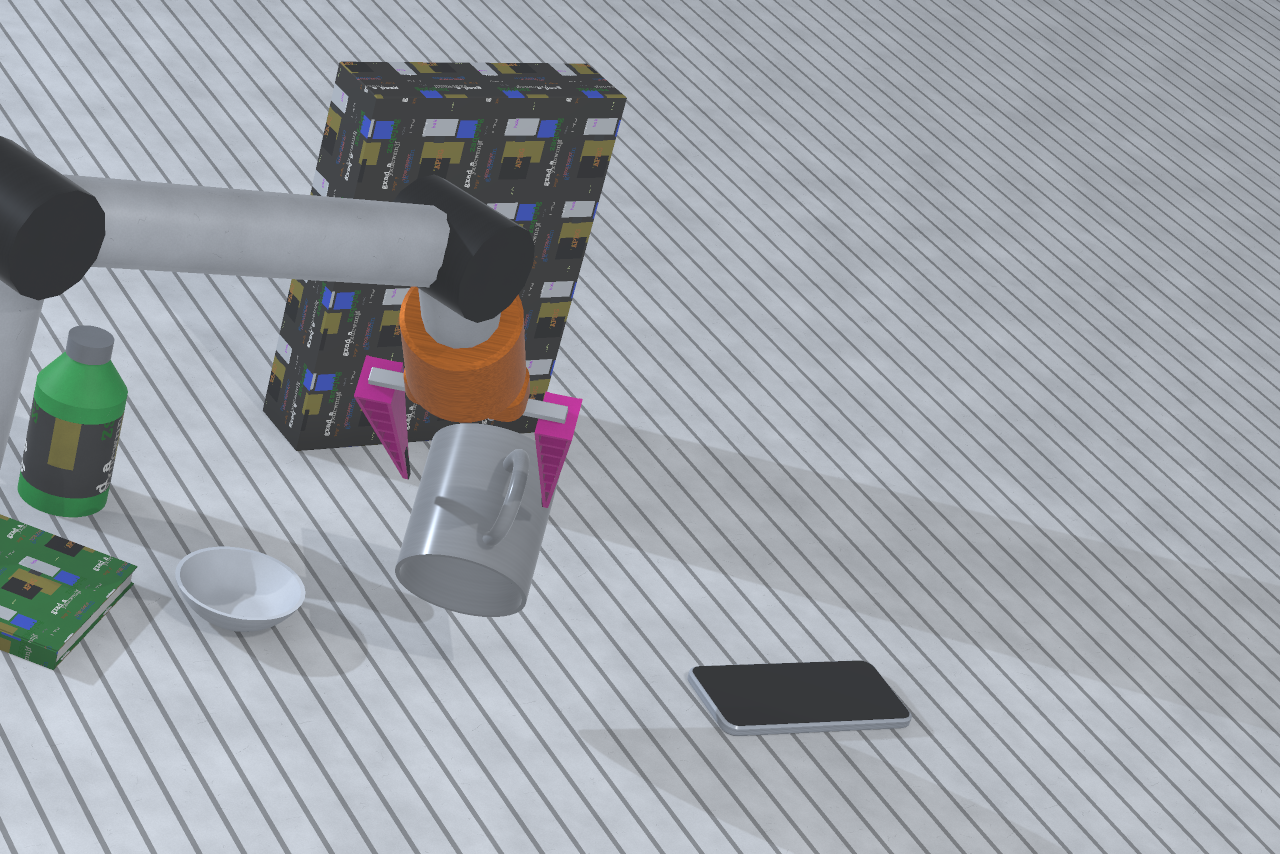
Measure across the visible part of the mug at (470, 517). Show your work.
Physical size ~ 8.3 cm
Opposite edges: (414, 501), (542, 538)
Apparent size = sqrt((542 - 414)**2 + (538 - 501)**2) = 133 px
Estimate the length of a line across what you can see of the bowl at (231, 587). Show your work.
Physical size ~ 8.3 cm
Opposite edges: (176, 577), (302, 602)
Apparent size = sqrt((302 - 176)**2 + (602 - 577)**2) = 128 px
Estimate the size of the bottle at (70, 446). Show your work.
Physical size ~ 13.0 cm
Opposite edges: (58, 515), (93, 326)
Apparent size = sqrt((93 - 58)**2 + (515 - 326)**2) = 192 px
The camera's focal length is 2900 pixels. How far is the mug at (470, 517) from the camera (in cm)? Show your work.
Depth = focal length * physical size / apparent size = 2900 * 8.3 / 133 = 181.0 cm
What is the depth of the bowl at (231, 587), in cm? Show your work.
Depth = focal length * physical size / apparent size = 2900 * 8.3 / 128 = 188.0 cm
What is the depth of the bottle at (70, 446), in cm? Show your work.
Depth = focal length * physical size / apparent size = 2900 * 13.0 / 192 = 196.4 cm
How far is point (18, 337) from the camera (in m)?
1.385
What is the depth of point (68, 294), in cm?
220.5
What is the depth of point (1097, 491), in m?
2.357
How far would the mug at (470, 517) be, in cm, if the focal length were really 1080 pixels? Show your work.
Depth = focal length * physical size / apparent size = 1080 * 8.3 / 133 = 67.4 cm
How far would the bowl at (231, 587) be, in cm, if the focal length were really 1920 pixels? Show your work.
Depth = focal length * physical size / apparent size = 1920 * 8.3 / 128 = 124.5 cm
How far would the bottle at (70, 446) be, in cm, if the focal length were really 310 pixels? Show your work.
Depth = focal length * physical size / apparent size = 310 * 13.0 / 192 = 21.0 cm
